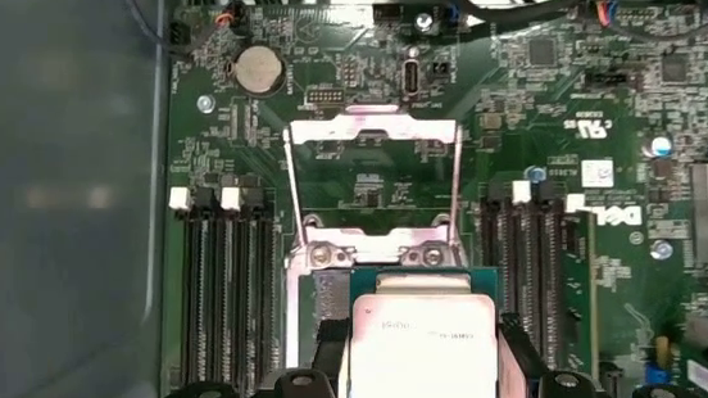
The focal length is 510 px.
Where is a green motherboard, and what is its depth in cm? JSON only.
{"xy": [577, 131], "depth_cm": 22.0}
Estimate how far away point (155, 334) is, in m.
0.210
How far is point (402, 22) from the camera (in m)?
0.224
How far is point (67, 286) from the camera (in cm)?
15.5
